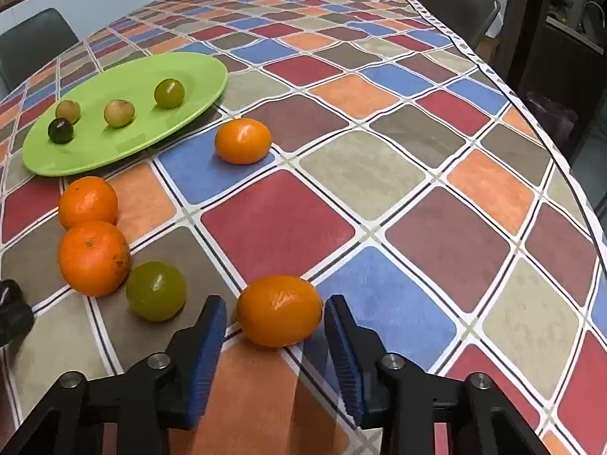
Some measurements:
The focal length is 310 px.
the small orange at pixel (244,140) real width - 37 mm
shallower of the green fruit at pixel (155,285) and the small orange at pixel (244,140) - the green fruit
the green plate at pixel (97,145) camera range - 231 mm
